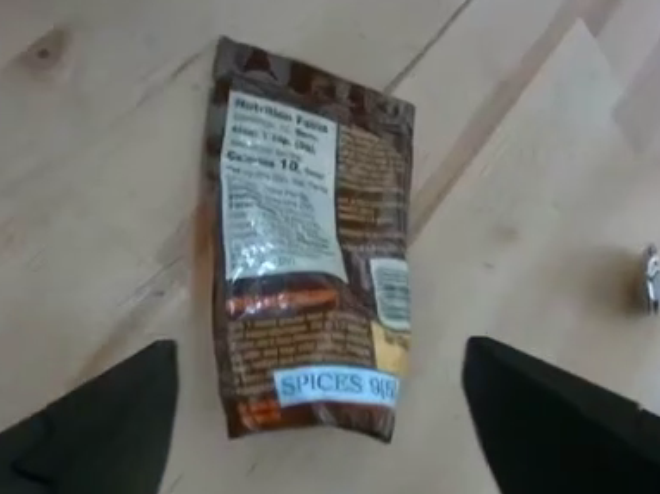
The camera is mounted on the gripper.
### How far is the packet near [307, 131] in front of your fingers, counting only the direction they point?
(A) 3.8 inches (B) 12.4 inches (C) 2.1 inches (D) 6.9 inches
(A)

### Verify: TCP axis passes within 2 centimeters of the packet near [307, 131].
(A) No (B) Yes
(A)

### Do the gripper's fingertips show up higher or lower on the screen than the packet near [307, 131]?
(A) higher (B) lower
(B)

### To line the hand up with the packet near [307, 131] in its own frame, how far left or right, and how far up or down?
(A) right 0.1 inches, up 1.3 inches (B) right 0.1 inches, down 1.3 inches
(A)

